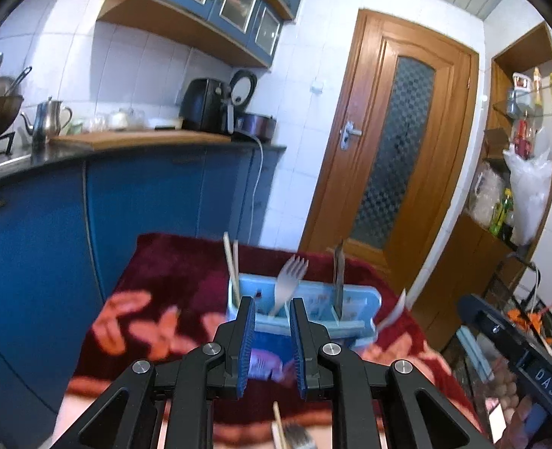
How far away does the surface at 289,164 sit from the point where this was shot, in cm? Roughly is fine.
151
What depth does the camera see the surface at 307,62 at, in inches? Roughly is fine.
50
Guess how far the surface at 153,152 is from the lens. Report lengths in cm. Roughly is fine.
56
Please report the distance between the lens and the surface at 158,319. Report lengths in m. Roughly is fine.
0.29
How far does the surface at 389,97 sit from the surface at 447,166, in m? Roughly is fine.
0.55
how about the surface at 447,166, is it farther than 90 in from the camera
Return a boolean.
false
